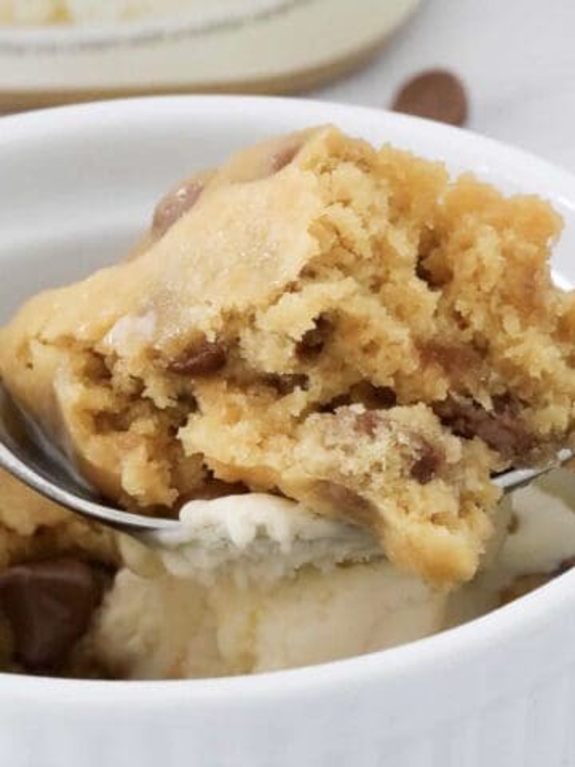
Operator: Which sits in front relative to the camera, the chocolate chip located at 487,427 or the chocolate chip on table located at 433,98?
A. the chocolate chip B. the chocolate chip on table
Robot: A
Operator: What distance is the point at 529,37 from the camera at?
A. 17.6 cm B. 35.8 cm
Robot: B
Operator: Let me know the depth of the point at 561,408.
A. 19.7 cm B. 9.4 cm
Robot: A
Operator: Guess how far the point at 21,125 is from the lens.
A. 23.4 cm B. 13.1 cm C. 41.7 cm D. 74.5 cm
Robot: A
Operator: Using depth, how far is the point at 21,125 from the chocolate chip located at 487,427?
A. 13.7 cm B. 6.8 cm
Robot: B
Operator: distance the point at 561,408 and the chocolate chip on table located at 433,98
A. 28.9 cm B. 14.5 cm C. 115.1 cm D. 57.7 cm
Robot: B
